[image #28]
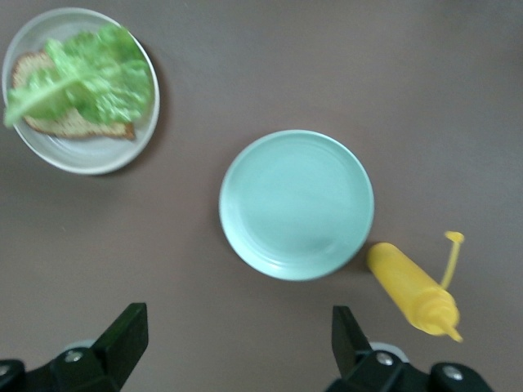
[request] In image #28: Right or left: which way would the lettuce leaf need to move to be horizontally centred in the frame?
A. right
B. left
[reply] A
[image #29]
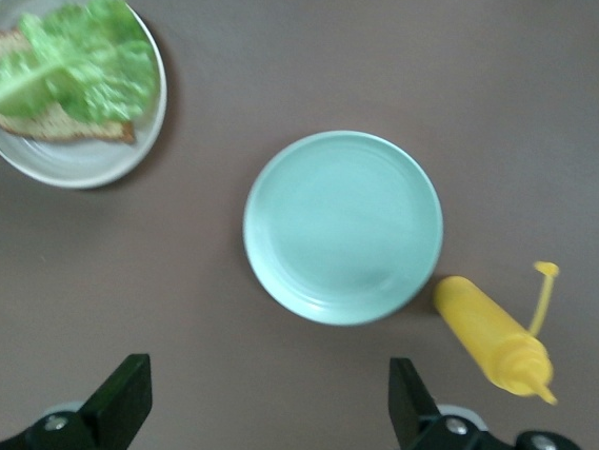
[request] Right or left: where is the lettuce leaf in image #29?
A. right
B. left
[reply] B
